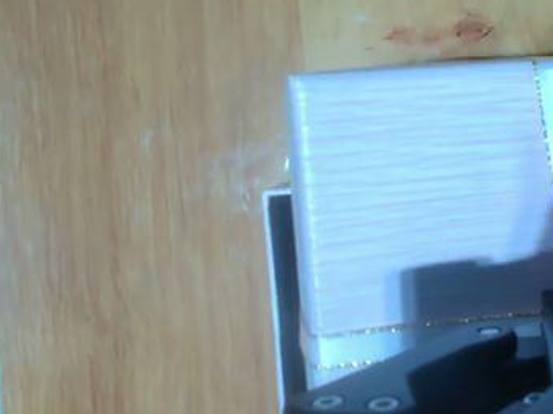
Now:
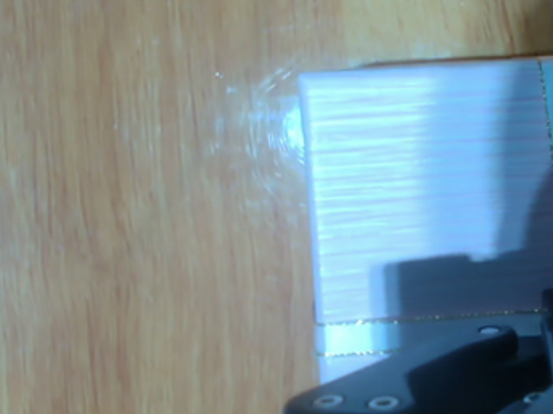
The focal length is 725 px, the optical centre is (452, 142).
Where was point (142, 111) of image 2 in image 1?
[137, 193]
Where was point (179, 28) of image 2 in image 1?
[169, 123]
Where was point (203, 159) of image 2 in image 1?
[188, 234]
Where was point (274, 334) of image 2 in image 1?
[248, 386]
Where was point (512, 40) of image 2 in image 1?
hidden
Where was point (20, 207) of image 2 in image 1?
[35, 275]
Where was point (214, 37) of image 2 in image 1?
[198, 130]
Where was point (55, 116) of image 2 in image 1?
[65, 198]
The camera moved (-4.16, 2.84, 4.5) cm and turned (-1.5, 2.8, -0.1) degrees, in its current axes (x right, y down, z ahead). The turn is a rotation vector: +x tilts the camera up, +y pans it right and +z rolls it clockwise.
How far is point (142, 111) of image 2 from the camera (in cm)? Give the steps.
Same point in image 1: (137, 193)
Lens distortion: small
Corrected for the turn = (137, 193) rotated by (1.5, -2.8, 0.1) degrees = (94, 174)
Disparity in y = 174 - 111 = 63 px
Pixels from centre = 174 - 142 = 32 px
Depth = (focal length × move down - pixels from centre × move ahead) / disparity = (725 × 2.84 - 32 × 4.5) / 63 = (2059 - 144) / 63 = 1915 / 63 = 30.4 cm
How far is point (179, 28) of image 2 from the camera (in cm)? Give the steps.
Same point in image 1: (169, 123)
Lens distortion: small
Corrected for the turn = (169, 123) rotated by (1.5, -2.8, 0.1) degrees = (127, 103)
Disparity in y = 103 - 28 = 75 px
Pixels from centre = 103 - 142 = -39 px
Depth = (focal length × move down - pixels from centre × move ahead) / disparity = (725 × 2.84 - (-39) × 4.5) / 75 = (2059 - (-175.5)) / 75 = 2234.5 / 75 = 29.8 cm
